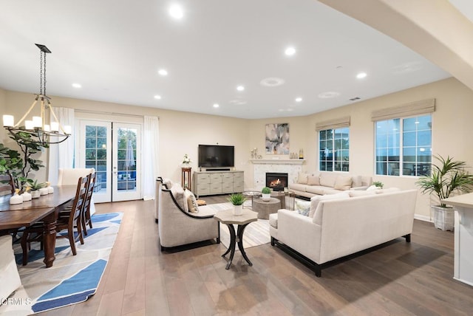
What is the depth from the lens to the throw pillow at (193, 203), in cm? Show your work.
Edge pixels: (189, 191), (194, 213)
Real size across the view ≈ 35.3 cm
Size in the image = sqrt((194 - 189)^2 + (213 - 191)^2) = 23 px
Focal length ≈ 190 px
Distance = focal length * real size / size in the image = 190 * 35.3 / 23 = 291.6 cm
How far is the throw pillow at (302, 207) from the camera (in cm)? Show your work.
Edge pixels: (303, 201), (303, 215)
Real size across the view ≈ 20.3 cm
Size in the image = 215 - 201 = 14 px
Distance = focal length * real size / size in the image = 190 * 20.3 / 14 = 275.5 cm
